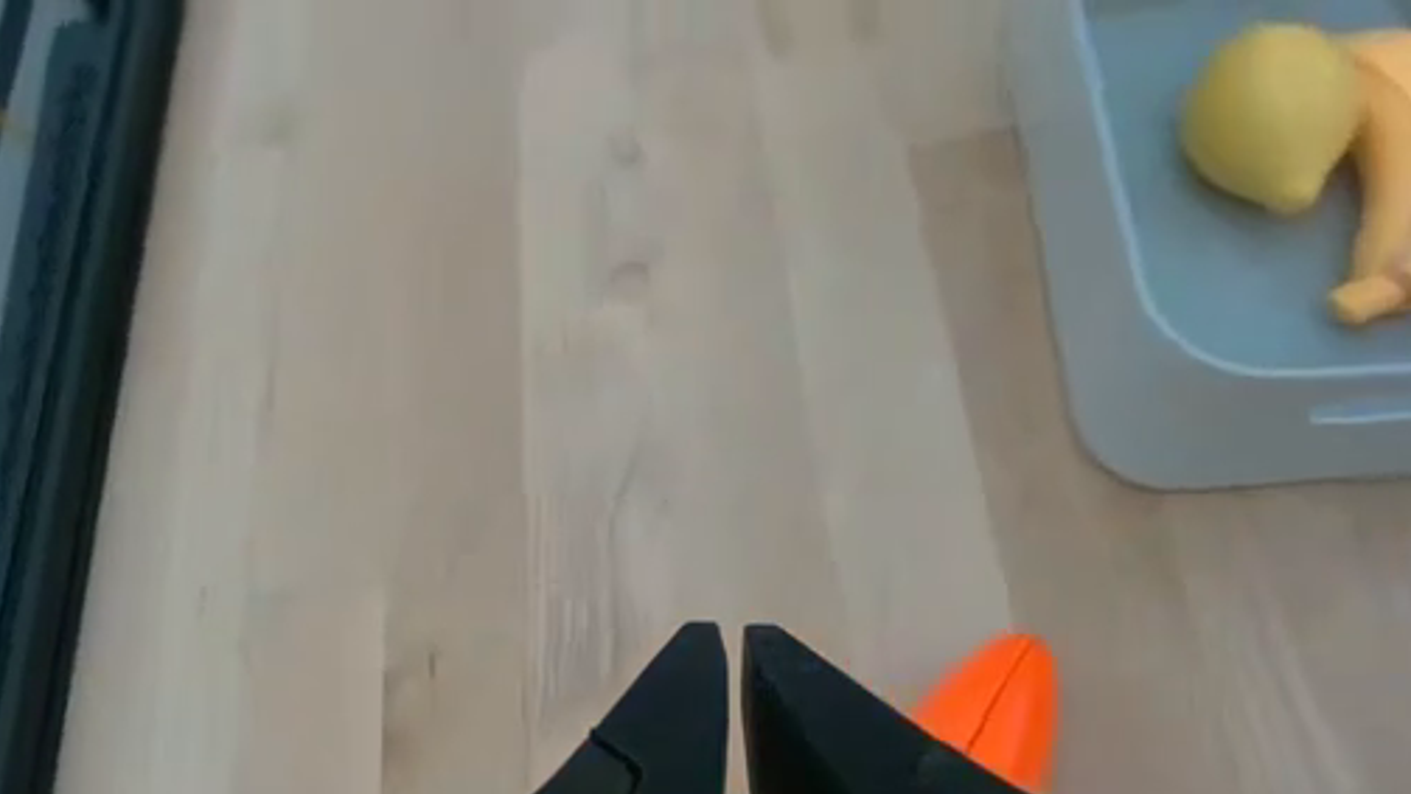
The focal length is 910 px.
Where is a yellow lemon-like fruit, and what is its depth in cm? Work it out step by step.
Location: (1269, 124)
Edge pixels: (1204, 68), (1342, 154)
Apparent size = √((1342 − 1204)² + (154 − 68)²) = 163 px
Real size ≈ 4.5 cm
Distance = focal length × real size / apparent size = 910 × 4.5 / 163 = 25.1 cm
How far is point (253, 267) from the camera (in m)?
0.349
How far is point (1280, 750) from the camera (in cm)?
22.9
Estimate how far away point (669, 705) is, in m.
0.082
